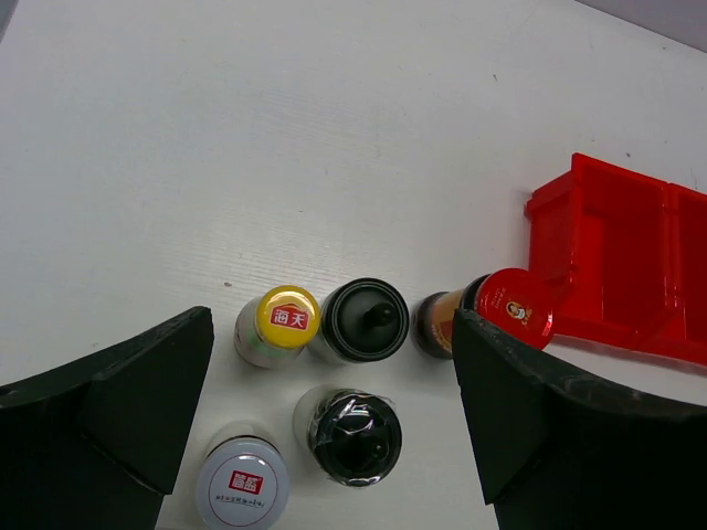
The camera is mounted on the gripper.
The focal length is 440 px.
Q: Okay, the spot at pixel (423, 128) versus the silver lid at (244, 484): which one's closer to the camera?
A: The silver lid at (244, 484), it seems.
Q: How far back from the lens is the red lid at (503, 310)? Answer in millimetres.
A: It's about 310mm away.
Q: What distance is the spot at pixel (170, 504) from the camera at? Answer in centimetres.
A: Depth: 35.0cm.
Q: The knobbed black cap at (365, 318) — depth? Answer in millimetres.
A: The camera is 303mm from the knobbed black cap at (365, 318).
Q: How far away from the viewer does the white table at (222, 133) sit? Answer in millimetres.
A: The white table at (222, 133) sits about 428mm away.
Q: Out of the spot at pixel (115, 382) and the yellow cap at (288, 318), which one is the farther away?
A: The more distant is the yellow cap at (288, 318).
